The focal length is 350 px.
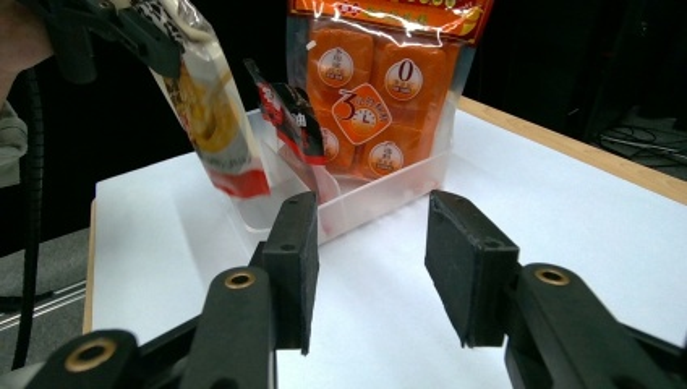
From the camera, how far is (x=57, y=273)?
4.308 ft

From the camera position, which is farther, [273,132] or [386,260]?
[273,132]

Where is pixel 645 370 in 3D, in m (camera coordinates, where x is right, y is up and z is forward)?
(0.040, -0.024, 0.047)

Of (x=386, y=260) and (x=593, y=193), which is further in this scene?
(x=593, y=193)

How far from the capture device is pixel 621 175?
0.390 metres

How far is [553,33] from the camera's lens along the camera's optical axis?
4.360 feet

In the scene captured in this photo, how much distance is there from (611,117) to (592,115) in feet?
0.880

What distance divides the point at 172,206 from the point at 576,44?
1523 mm

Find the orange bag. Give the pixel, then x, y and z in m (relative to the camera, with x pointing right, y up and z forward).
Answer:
(376,98), at (0.033, 0.095, 0.349)

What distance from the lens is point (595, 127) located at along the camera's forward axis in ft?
4.856

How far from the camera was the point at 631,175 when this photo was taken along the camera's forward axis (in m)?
0.390

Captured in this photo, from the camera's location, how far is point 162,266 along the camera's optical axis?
0.330 metres

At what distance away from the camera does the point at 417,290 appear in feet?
0.921

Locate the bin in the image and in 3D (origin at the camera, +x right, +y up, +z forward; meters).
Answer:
[381, 198], at (0.037, -0.004, 0.335)

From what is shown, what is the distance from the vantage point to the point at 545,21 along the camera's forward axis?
1.321 metres

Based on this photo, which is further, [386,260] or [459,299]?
[386,260]

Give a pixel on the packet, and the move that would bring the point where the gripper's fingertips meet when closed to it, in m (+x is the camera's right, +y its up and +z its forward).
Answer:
(213, 122), offset (-0.088, 0.050, 0.102)

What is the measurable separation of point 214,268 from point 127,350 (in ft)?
0.932

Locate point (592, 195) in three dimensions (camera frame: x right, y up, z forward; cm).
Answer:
(25.0, -0.1, 35.1)

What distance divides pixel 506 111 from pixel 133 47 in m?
1.630
